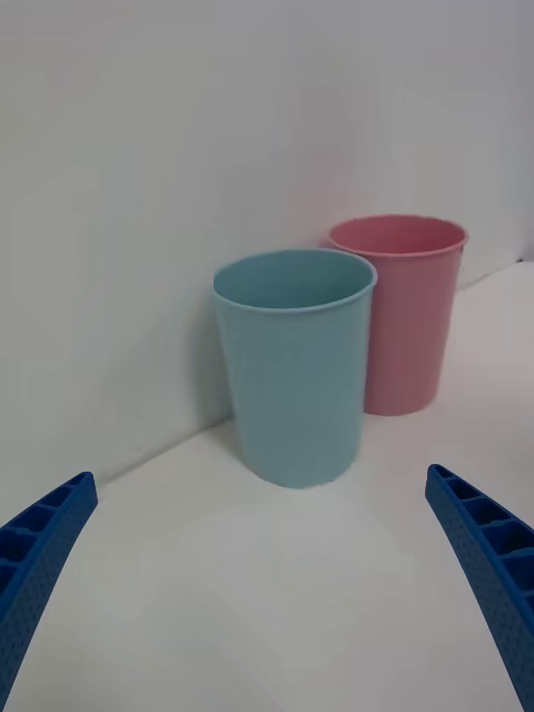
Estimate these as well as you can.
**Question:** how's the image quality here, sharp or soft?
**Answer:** It's a bit soft, with little fine detail.

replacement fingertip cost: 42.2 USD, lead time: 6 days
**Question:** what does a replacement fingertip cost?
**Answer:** 42.2 USD

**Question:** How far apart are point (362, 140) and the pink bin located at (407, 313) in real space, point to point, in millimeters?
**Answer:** 246 mm.

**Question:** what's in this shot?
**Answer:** A light blue and a pink open-topped container stand next to each other on a white surface by a white wall, with two blue gripper fingers at the lower edges.

